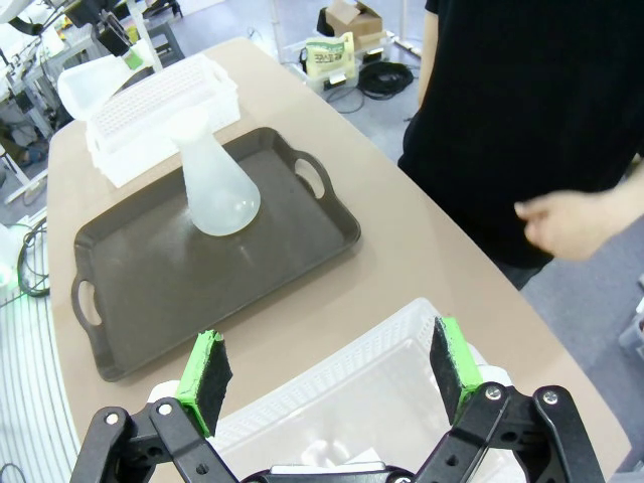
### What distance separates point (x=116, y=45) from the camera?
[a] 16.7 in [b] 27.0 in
[a] 16.7 in

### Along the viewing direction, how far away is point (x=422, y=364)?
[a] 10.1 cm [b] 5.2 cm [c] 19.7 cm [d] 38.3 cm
[d] 38.3 cm

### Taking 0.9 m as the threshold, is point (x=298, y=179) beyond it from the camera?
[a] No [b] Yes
[a] No

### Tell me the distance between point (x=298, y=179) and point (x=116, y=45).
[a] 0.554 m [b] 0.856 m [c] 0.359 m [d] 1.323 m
[c] 0.359 m

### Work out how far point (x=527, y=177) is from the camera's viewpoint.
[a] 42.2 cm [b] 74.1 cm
[a] 42.2 cm

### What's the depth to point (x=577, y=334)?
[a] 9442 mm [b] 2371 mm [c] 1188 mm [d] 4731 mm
[c] 1188 mm

